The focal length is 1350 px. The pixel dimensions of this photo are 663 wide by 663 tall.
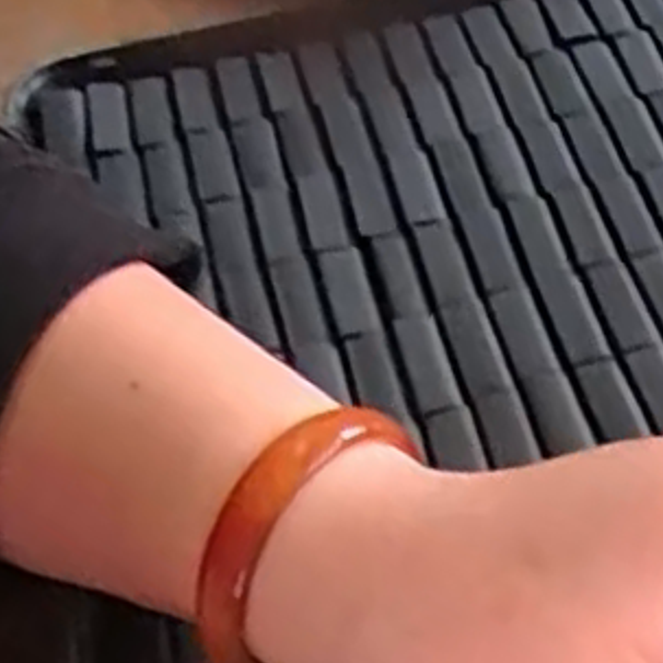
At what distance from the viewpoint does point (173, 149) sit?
0.449 metres

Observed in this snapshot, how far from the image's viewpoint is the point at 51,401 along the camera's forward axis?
0.304 meters

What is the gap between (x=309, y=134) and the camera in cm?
44.5

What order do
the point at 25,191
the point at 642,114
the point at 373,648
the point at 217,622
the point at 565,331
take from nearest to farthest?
the point at 373,648
the point at 217,622
the point at 25,191
the point at 565,331
the point at 642,114

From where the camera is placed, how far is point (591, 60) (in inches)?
17.99

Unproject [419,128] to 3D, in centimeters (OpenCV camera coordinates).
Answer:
(2.9, -6.7, 44.4)

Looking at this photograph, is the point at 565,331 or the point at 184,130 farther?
the point at 184,130

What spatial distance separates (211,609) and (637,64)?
0.263m

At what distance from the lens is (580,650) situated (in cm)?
23.0

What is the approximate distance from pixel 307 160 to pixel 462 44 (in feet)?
0.256

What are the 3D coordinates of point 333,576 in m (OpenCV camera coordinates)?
(0.001, 0.045, 0.257)

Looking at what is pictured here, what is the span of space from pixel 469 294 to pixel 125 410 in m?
0.139

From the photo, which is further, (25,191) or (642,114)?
(642,114)

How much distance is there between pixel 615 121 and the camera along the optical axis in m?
0.439

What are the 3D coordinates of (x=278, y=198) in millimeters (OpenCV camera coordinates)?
(-17, -43, 430)

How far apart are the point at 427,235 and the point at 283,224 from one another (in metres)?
0.046

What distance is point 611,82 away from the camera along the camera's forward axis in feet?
1.474

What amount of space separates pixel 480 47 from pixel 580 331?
0.130 m

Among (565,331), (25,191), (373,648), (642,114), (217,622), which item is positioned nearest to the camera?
(373,648)

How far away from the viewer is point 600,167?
427mm

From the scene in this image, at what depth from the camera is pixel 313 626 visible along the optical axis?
25.9cm

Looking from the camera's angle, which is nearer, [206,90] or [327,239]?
[327,239]
